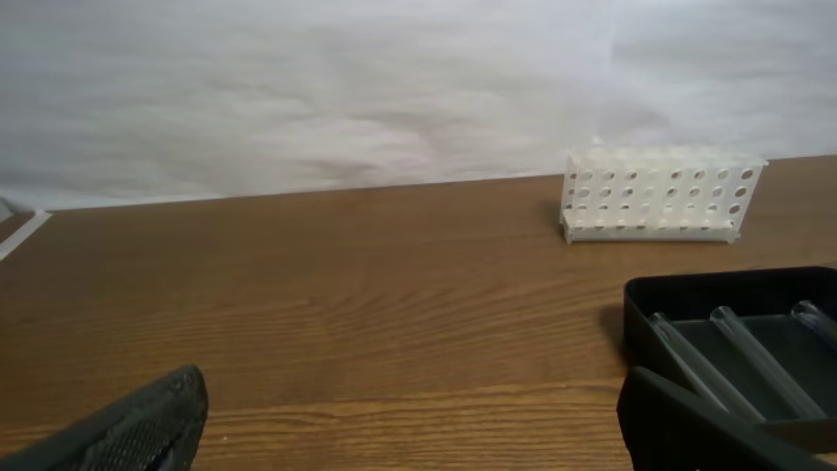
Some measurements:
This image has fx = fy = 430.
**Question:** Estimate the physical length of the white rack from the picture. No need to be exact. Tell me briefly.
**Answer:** around 189 mm

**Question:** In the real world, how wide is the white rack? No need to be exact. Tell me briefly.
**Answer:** About 100 mm.

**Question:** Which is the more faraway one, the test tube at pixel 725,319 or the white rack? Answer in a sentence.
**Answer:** The white rack is further.

